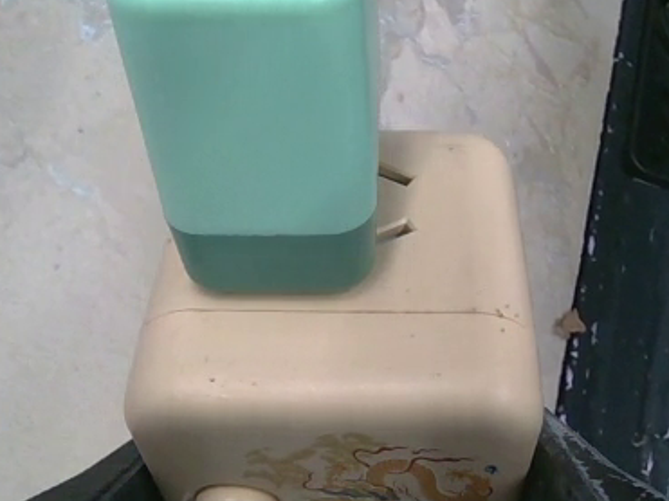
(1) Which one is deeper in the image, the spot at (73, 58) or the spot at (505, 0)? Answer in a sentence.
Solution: Of the spot at (505, 0) and the spot at (73, 58), the one farther from the camera is the spot at (505, 0).
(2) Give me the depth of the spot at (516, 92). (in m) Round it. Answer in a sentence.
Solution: The depth of the spot at (516, 92) is 0.40 m.
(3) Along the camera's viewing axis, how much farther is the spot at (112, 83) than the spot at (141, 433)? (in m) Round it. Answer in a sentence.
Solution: From the viewpoint, the spot at (112, 83) is farther than the spot at (141, 433) by approximately 0.25 m.
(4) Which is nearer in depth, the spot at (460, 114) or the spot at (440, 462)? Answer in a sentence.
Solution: Between the spot at (460, 114) and the spot at (440, 462), the one more in the foreground is the spot at (440, 462).
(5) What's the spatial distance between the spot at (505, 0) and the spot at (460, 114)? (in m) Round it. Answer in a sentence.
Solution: In the real scene, the spot at (505, 0) and the spot at (460, 114) are separated by 0.08 m, point to point.
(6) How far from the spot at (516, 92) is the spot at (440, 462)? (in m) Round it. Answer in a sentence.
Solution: The segment joining the spot at (440, 462) and the spot at (516, 92) has a length of 0.33 m.
